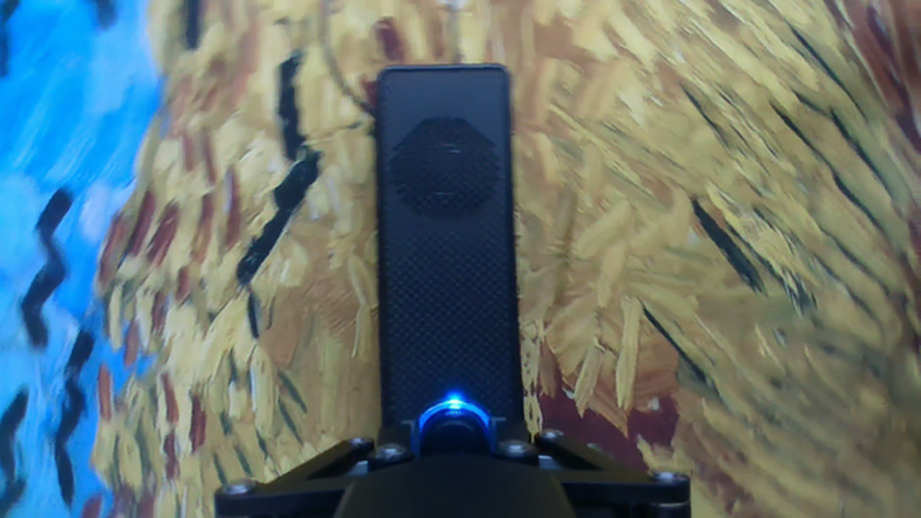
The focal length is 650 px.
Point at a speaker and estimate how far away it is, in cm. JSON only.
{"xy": [442, 128], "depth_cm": 26.7}
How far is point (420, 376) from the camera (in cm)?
26.3
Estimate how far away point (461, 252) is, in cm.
26.6
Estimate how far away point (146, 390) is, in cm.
30.1
